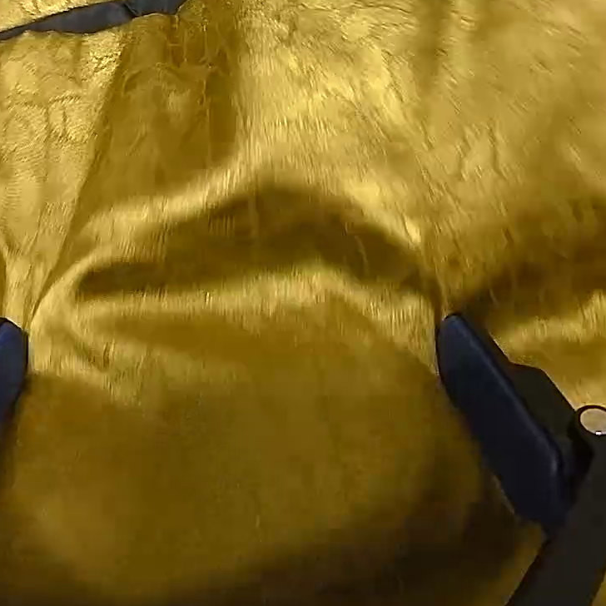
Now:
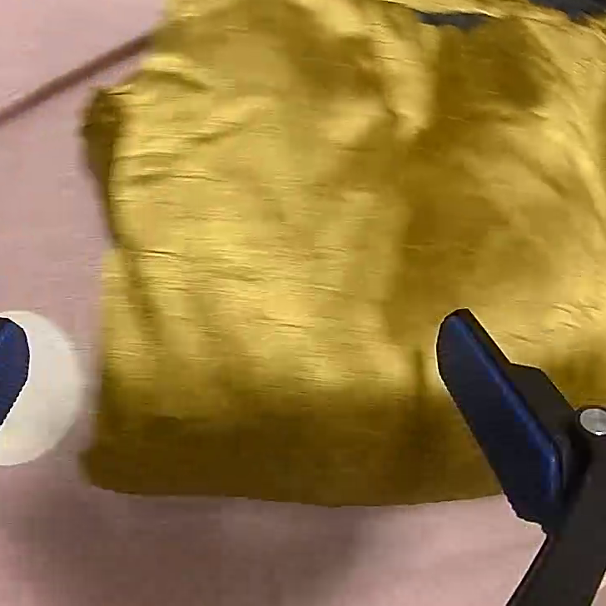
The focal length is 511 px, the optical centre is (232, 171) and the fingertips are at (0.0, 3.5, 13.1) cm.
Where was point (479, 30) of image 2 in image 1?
[192, 3]
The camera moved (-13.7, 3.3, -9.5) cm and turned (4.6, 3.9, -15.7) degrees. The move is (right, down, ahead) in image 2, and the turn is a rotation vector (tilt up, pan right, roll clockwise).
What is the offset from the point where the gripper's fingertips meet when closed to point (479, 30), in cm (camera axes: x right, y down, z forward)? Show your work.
In image 1: (192, 3)
Lens distortion: too large to triangulate
Depth by eye ≈ 22.9 cm
Right of the camera ≈ 12.4 cm
Down from the camera ≈ -7.1 cm
From the fingertips = (right, down, depth) - fingertips = (12.4, -7.1, 22.9) - (0.0, 3.5, 13.1) = (12.4, -10.6, 9.8) cm
Is that point where the fingertips would close? no
